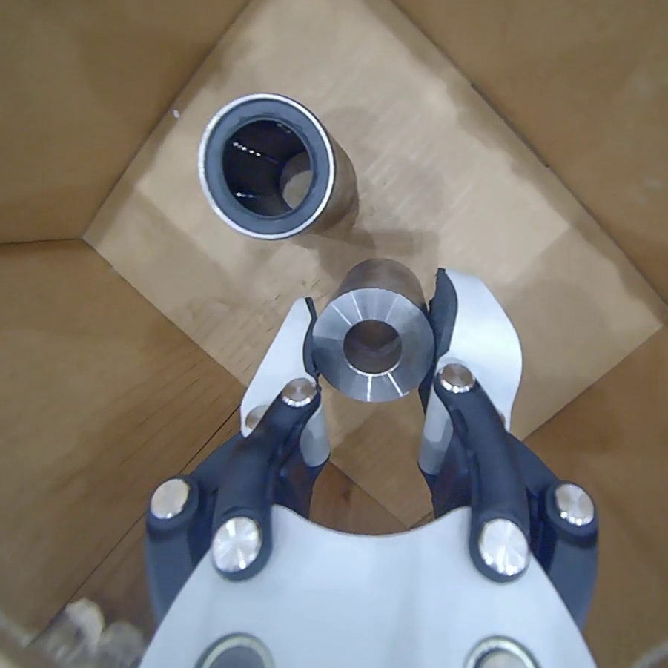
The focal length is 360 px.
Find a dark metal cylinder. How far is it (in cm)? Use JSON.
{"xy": [274, 173], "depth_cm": 18.4}
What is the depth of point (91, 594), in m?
0.10
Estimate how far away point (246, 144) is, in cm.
14.1
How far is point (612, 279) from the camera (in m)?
0.19
